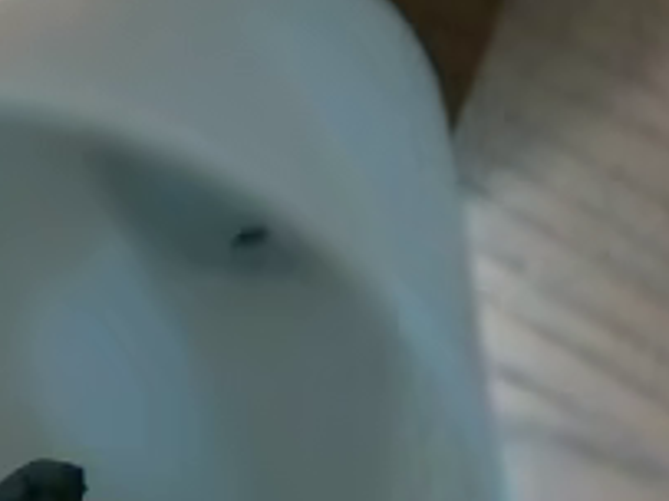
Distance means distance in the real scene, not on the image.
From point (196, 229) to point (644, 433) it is 0.08 m.
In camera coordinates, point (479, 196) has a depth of 0.15 m.
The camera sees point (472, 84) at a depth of 0.15 m.
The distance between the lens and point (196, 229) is 0.16 m.
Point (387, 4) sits 0.14 m from the camera.
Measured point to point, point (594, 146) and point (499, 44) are 0.02 m apart.
